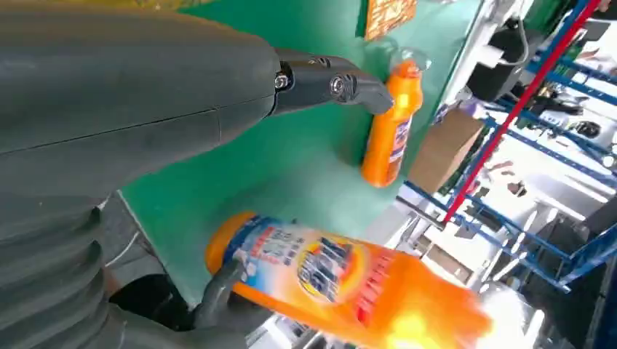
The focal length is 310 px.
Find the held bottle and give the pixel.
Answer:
(342,280)

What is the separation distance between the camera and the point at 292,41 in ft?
1.067

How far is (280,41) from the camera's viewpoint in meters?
0.314

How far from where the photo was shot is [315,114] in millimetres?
458
